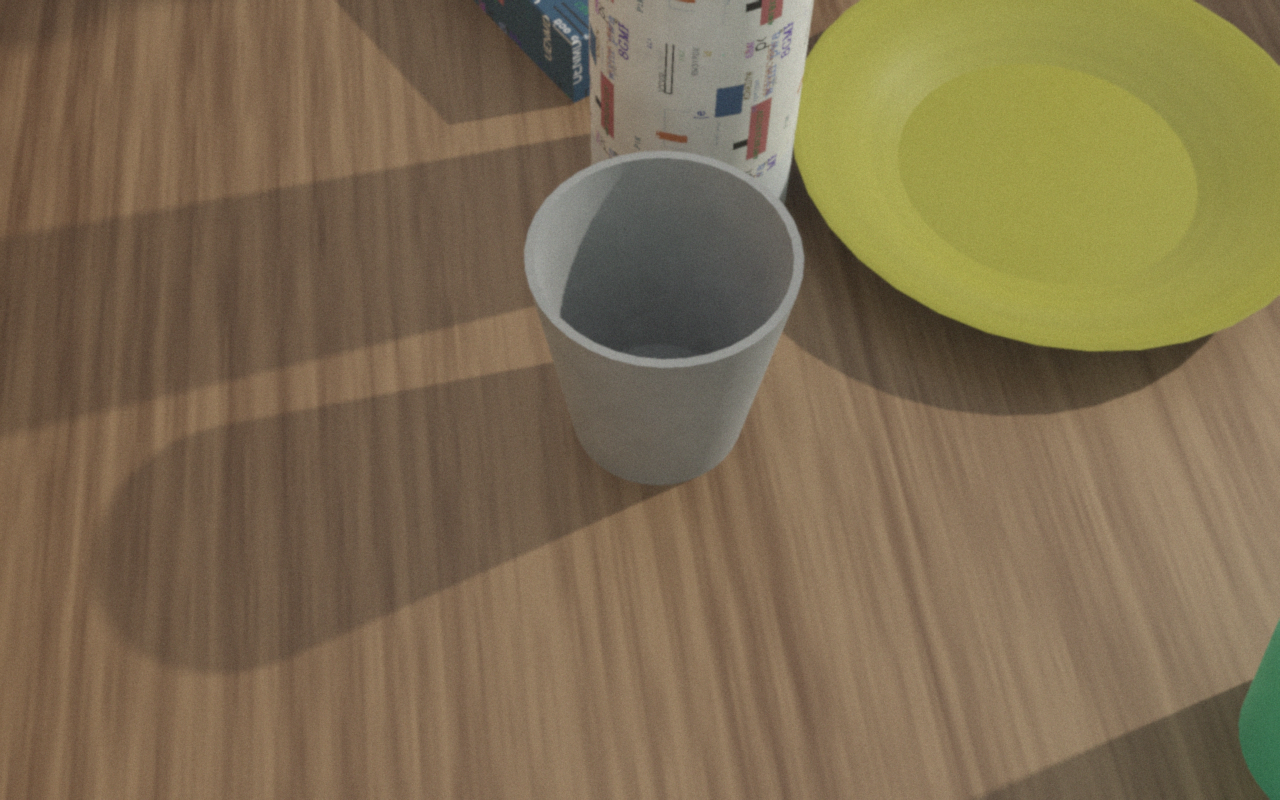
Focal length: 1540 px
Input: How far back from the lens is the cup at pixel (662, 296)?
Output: 538 mm.
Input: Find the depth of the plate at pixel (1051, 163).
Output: 607 mm.
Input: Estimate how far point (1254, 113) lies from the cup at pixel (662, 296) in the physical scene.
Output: 258 mm.
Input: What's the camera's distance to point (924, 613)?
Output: 500 mm.
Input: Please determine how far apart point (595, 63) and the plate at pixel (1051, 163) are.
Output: 195 mm.
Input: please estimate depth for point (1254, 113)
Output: 608 mm.
